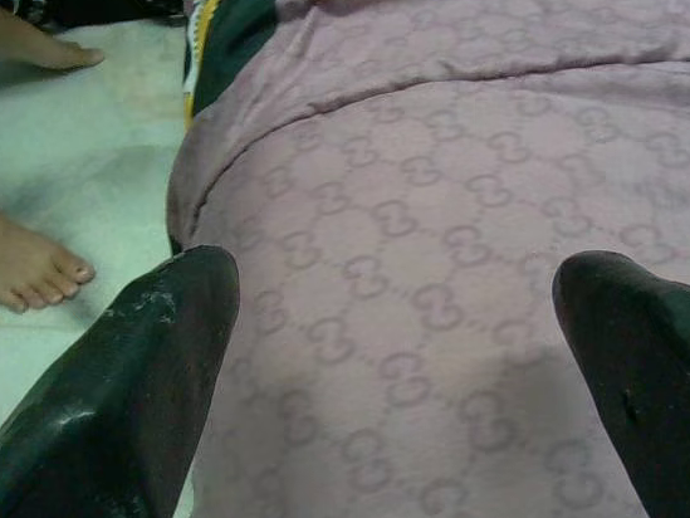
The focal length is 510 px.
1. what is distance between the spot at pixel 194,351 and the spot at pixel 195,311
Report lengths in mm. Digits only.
6
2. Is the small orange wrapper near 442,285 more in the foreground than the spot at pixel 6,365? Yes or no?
Not found
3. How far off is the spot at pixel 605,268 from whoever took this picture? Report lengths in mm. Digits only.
87
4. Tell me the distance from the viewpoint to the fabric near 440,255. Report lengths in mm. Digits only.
167
